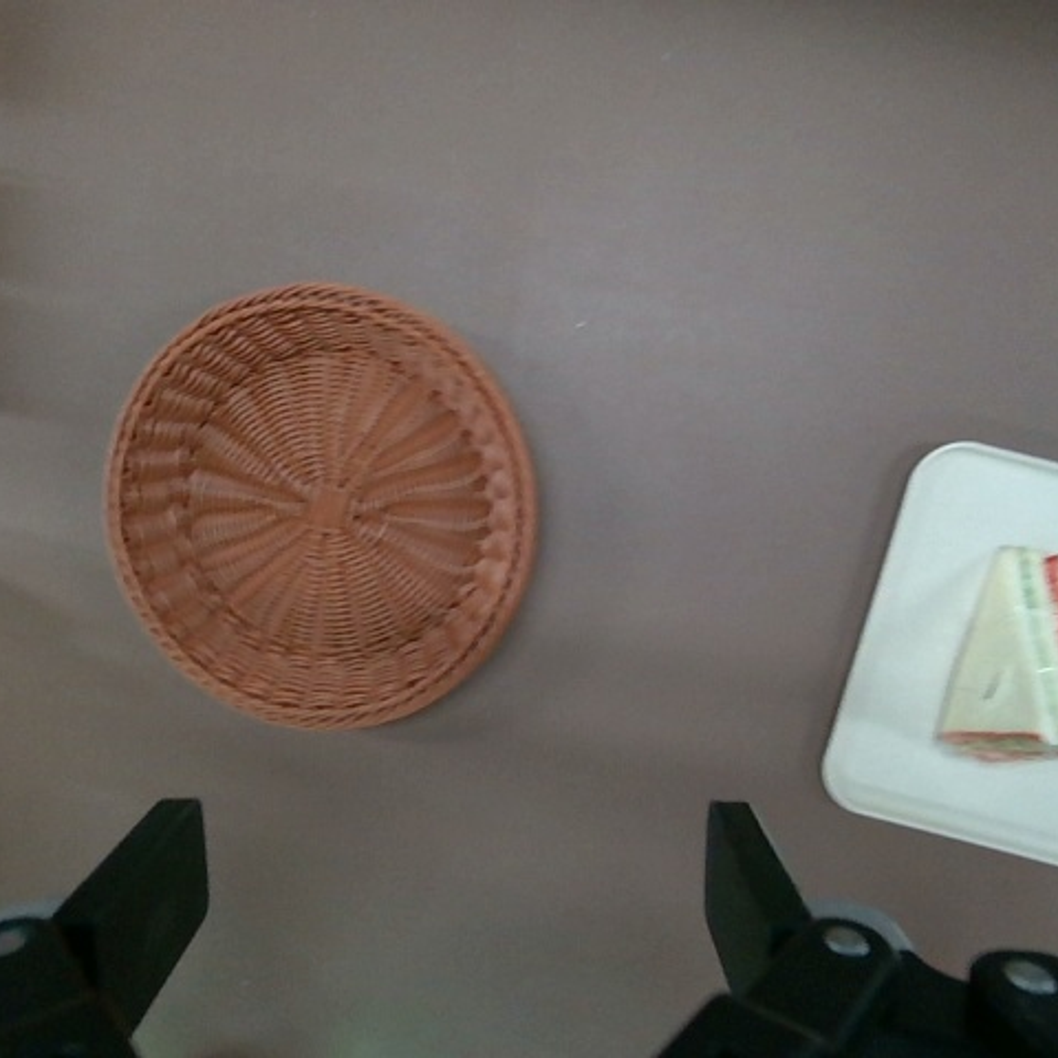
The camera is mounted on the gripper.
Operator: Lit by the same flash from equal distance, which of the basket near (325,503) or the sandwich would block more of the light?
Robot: the basket
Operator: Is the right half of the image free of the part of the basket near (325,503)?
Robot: yes
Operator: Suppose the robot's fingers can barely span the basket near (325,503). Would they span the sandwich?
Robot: yes
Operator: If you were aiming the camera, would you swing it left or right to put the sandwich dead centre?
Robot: right
